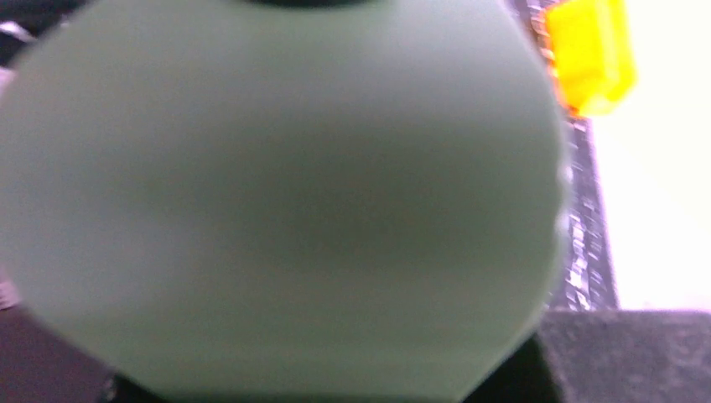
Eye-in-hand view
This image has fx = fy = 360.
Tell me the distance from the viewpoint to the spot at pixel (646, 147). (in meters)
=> 0.594 m
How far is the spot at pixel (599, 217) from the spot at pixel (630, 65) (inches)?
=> 9.7 in
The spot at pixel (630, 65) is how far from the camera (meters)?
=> 0.550 m
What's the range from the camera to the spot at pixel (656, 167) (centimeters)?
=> 58.8 cm
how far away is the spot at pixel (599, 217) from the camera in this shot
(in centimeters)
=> 61.4 cm
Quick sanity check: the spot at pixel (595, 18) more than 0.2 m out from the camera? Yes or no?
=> Yes
